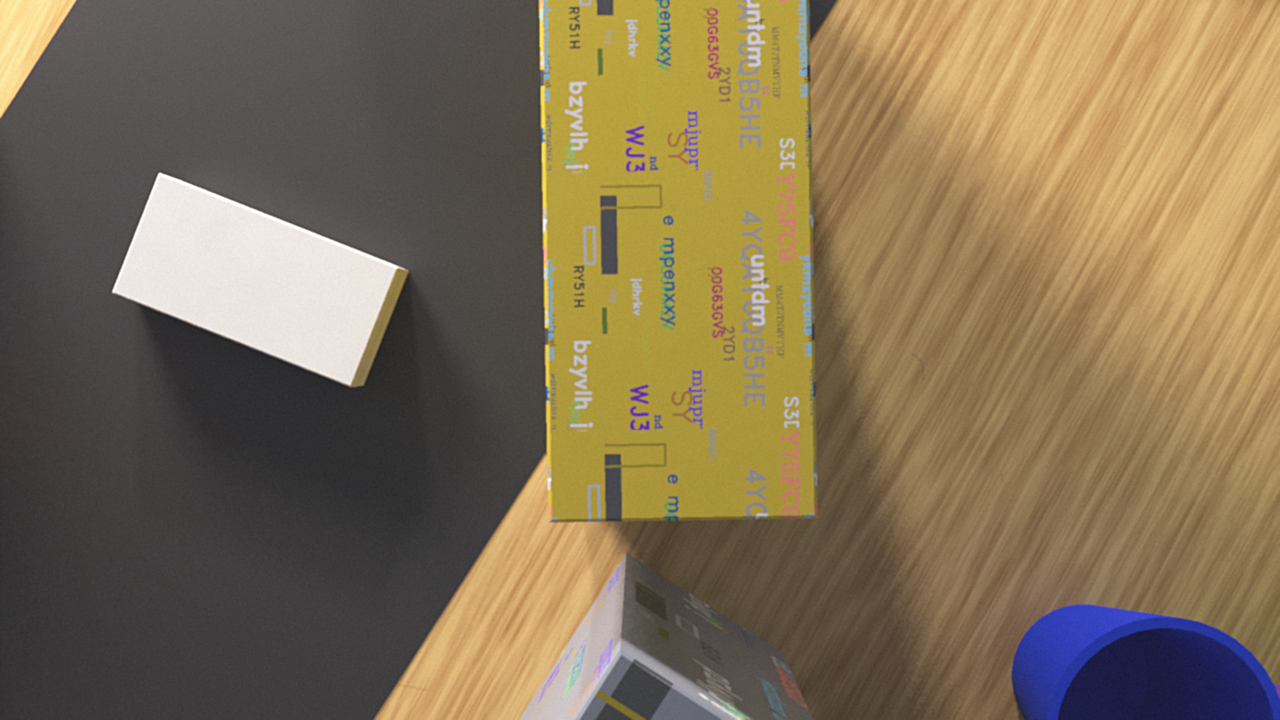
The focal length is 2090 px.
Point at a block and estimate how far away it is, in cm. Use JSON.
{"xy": [260, 281], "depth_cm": 65.5}
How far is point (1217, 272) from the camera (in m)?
0.69
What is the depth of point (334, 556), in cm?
68.6
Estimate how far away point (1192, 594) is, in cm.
68.6
